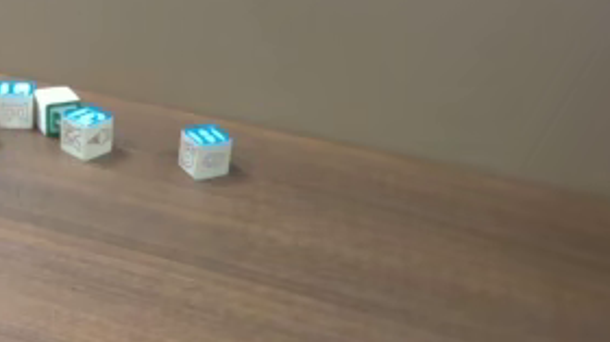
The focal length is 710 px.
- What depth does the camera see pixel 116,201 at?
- Somewhere near 0.495 meters.
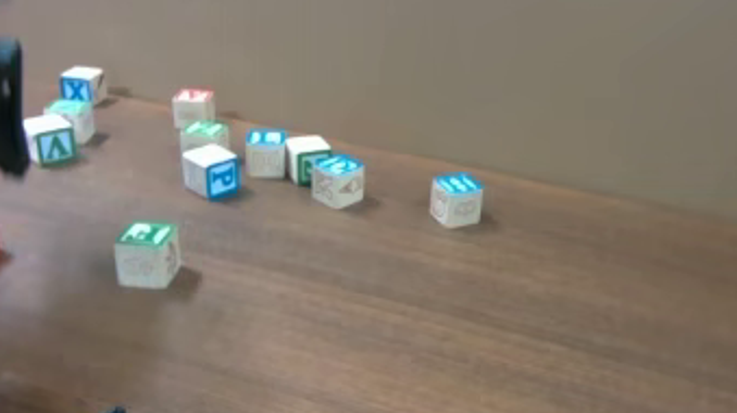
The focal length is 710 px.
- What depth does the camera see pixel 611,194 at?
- Somewhere near 0.611 meters.
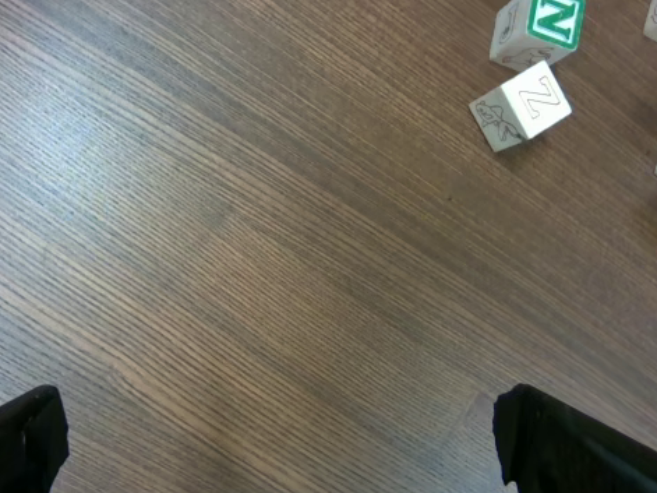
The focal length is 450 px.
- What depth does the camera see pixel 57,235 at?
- Somewhere near 0.201 meters.
